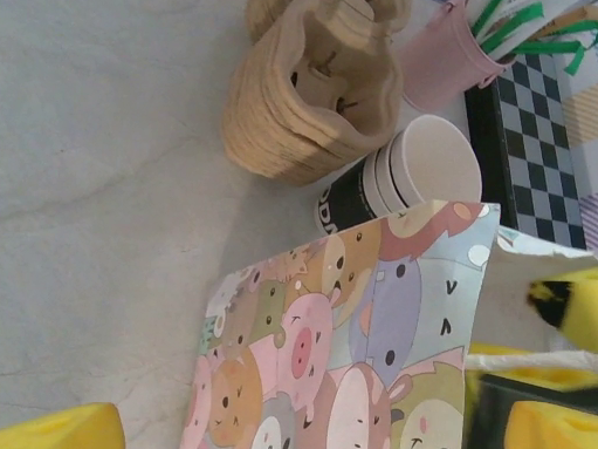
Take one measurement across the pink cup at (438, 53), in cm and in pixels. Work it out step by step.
Physical span ~ 8.7 cm
Edges: (422, 29), (464, 91)
Span in the image = sqrt((464 - 422)**2 + (91 - 29)**2) = 75 px
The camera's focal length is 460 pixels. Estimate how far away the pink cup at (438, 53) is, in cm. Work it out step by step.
Depth = focal length * physical span / span in the image = 460 * 8.7 / 75 = 53.4 cm
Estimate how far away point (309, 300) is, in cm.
23.7
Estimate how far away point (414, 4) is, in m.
0.635
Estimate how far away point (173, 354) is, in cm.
36.2
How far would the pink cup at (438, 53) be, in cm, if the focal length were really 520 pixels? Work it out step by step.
Depth = focal length * physical span / span in the image = 520 * 8.7 / 75 = 60.3 cm
